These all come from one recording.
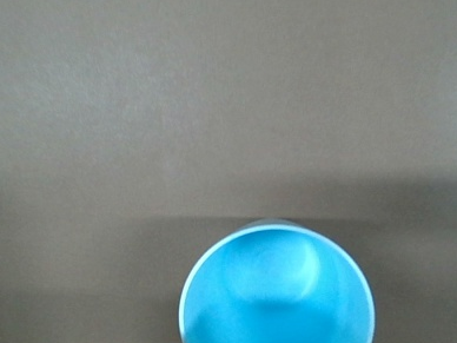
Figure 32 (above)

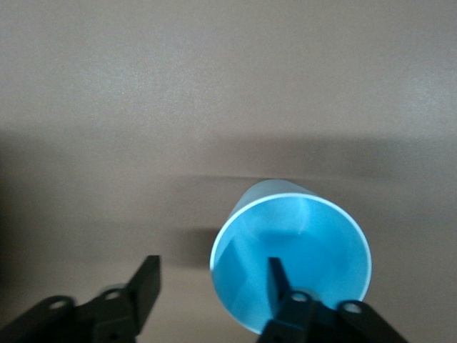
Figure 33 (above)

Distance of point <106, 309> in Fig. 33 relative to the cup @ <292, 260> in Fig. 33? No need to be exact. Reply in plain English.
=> The 3D distance between the cup @ <292, 260> in Fig. 33 and point <106, 309> in Fig. 33 comes to 13 centimetres.
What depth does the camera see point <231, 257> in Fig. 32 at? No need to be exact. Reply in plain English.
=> Relative to the camera, point <231, 257> in Fig. 32 sits at a depth of 26 centimetres.
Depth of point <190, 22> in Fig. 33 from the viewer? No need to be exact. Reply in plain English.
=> Along the camera's viewing axis, point <190, 22> in Fig. 33 is 19 centimetres out.
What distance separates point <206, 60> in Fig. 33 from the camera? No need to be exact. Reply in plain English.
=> The camera depth at point <206, 60> in Fig. 33 is 20 centimetres.
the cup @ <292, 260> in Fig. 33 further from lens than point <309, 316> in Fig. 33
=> Yes
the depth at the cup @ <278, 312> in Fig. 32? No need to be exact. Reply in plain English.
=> The distance between the lens and the cup @ <278, 312> in Fig. 32 is 25 centimetres.
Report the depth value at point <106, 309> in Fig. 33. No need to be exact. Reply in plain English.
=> The depth of point <106, 309> in Fig. 33 is 10 centimetres.
